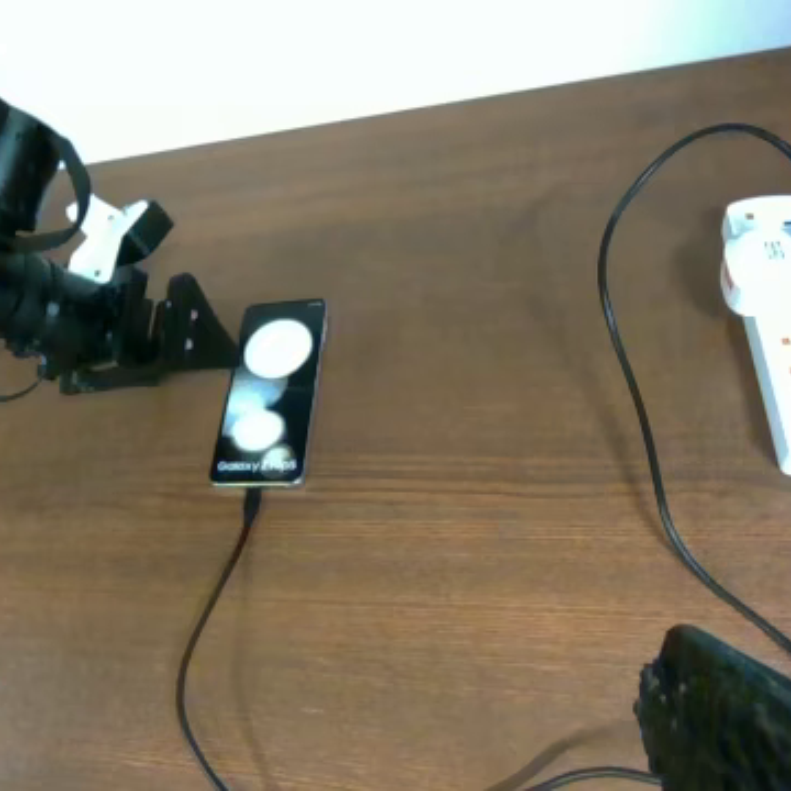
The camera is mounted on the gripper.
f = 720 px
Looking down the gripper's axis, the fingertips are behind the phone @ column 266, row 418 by 40.3 cm.
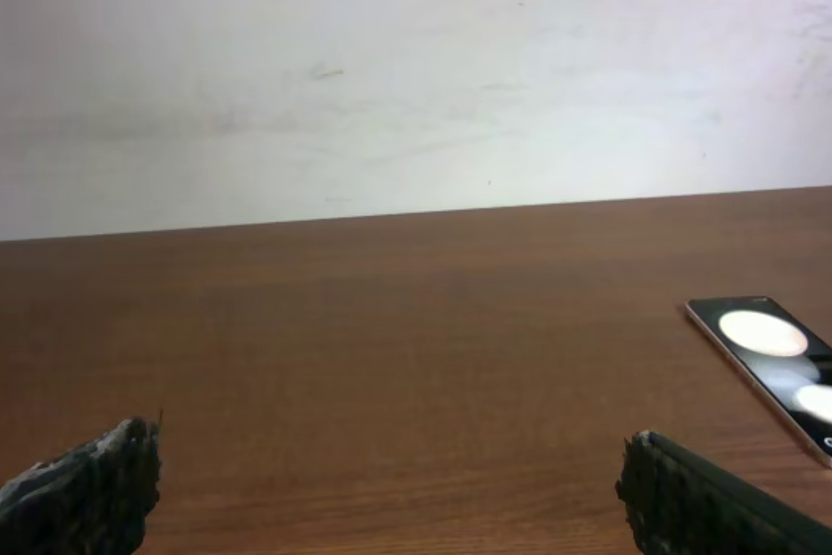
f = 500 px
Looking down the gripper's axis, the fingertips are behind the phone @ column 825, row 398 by 18.2 cm.
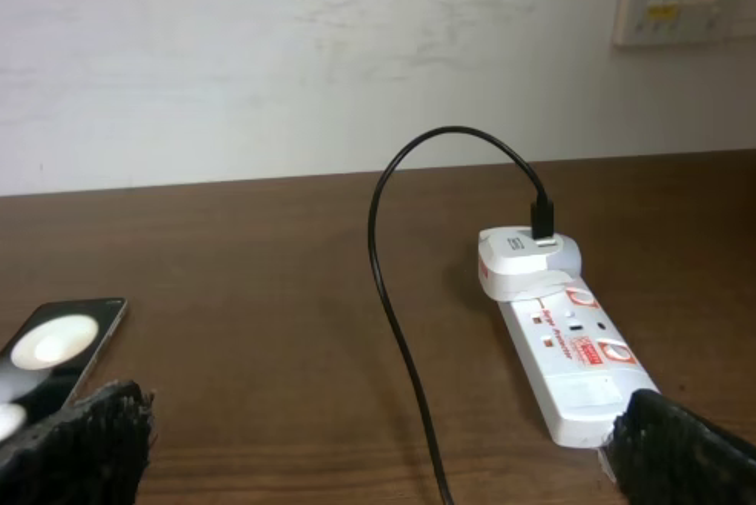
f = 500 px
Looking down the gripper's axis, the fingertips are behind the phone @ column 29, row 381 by 18.1 cm.
